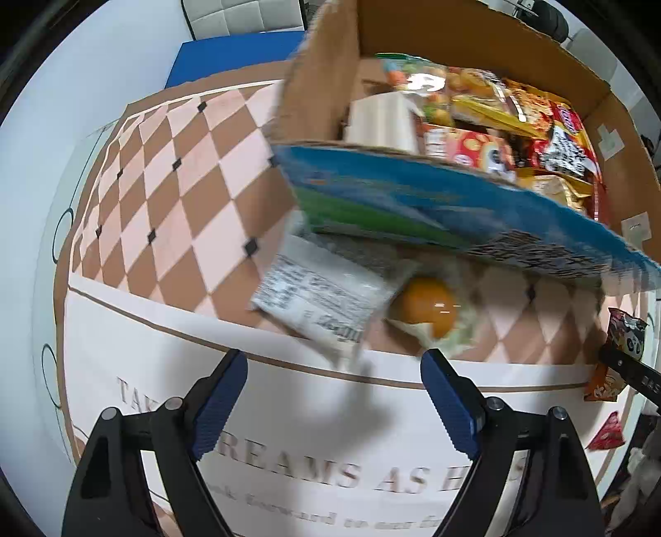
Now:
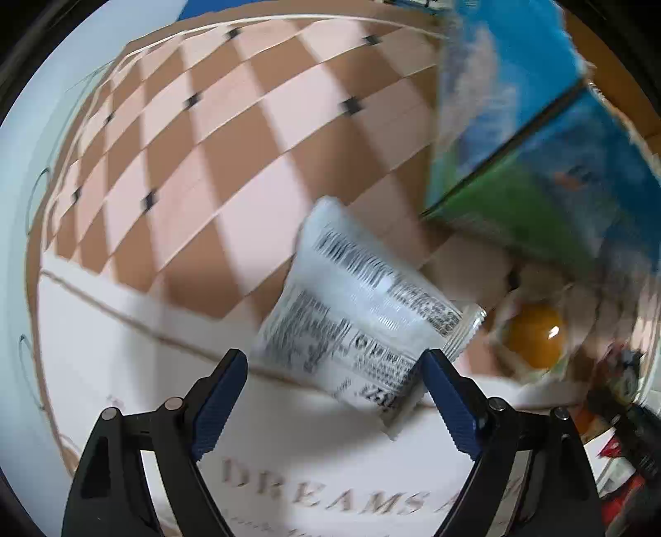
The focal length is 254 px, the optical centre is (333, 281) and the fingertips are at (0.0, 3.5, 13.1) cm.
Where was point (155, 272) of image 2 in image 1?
[154, 284]
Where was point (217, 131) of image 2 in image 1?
[193, 188]
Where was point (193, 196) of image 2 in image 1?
[178, 232]
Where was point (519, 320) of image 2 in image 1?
[405, 296]
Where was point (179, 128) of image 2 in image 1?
[170, 184]
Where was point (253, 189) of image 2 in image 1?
[213, 226]
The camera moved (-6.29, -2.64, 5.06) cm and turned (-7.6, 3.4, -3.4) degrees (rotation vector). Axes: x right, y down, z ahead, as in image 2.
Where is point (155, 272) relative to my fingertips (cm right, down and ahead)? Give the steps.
In image 1: (154, 284)
Lens distortion: significant, but it mostly cancels in the depth
With the camera's turn undone = (154, 284) rotated by (7.6, -3.4, 3.4) degrees = (130, 238)
Disparity in y = 238 − 272 = -34 px
Pixels from centre = 238 − 281 = -43 px
Depth = (focal length × move down − pixels from centre × move ahead) / disparity = (254 × (-2.64) − (-43) × 5.06) / (-34) = (-670.56 − (-217.58)) / (-34) = -452.98 / (-34) = 13.3 cm
Right of the camera ≈ -11.4 cm
Down from the camera ≈ -0.6 cm
From the fingertips = (right, down, depth) − fingertips = (-11.4, -0.6, 13.3) − (0.0, 3.5, 13.1) = (-11.4, -4.1, 0.2) cm
Between the fingers? no
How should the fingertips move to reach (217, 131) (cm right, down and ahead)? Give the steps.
In image 1: (193, 188)
Lens distortion: too large to triangulate
Depth by eye ≈ 12.2 cm
Right of the camera ≈ -7.0 cm
Down from the camera ≈ -9.0 cm
From the fingertips = (right, down, depth) − fingertips = (-7.0, -9.0, 12.2) − (0.0, 3.5, 13.1) = (-7.0, -12.5, -0.9) cm
Between the fingers? no
